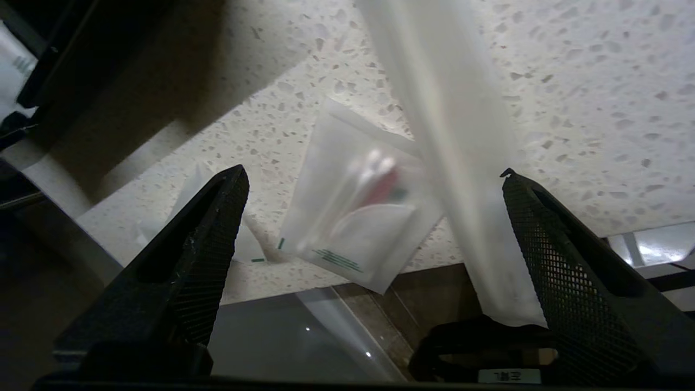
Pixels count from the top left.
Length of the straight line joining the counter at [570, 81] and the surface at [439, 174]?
5.6cm

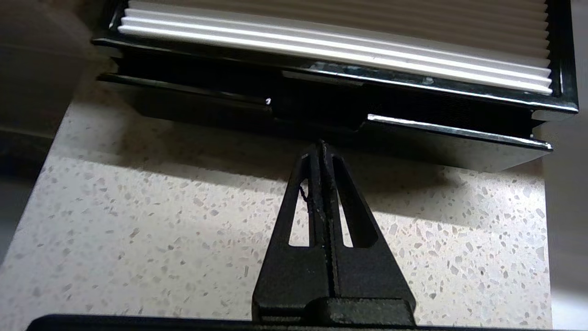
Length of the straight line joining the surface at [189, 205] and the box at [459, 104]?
15.0cm

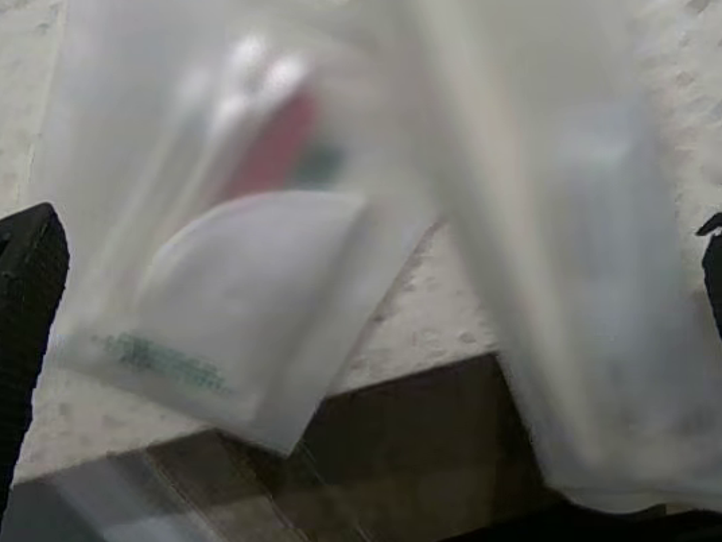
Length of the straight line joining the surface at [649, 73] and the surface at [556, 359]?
5.0cm

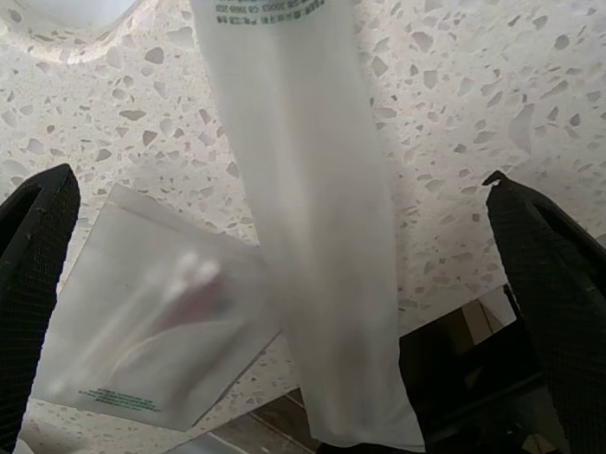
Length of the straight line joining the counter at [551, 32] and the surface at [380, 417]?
13.4cm

